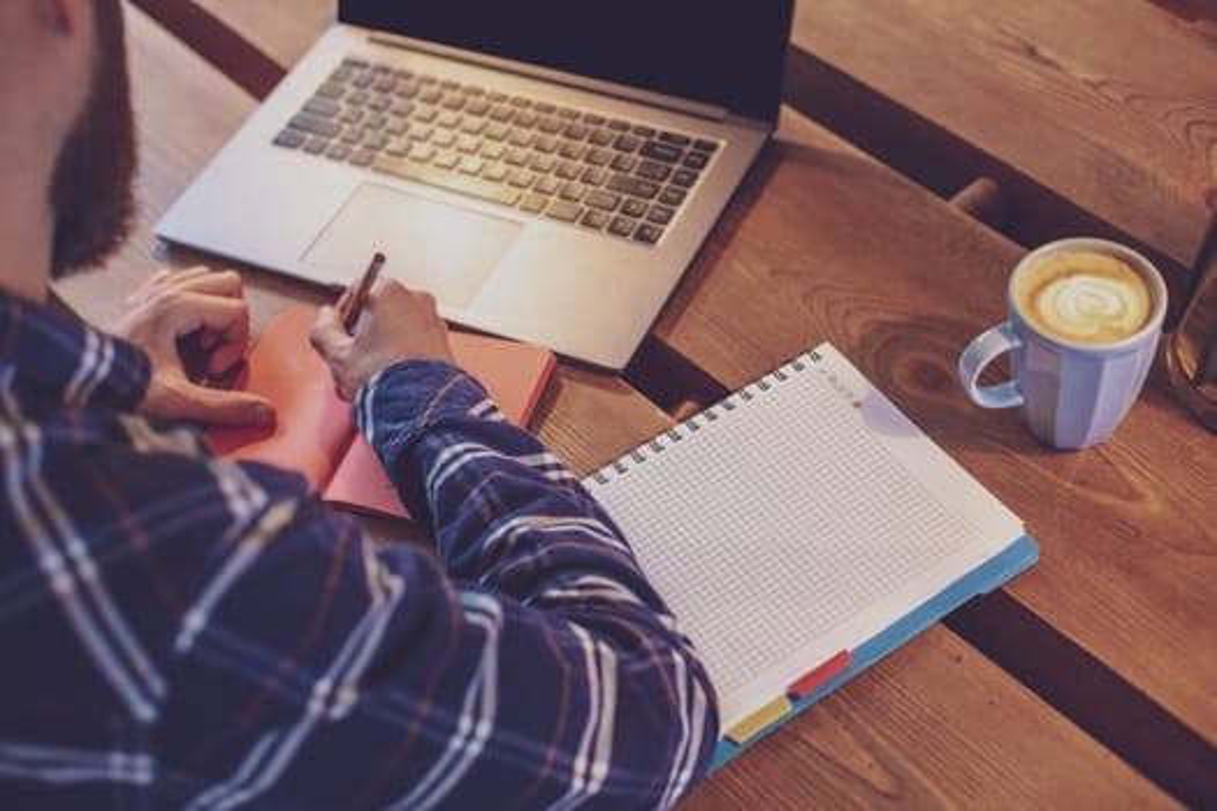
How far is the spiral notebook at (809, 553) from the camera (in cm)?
72.5
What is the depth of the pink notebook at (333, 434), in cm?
82.6
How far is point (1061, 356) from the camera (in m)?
0.71
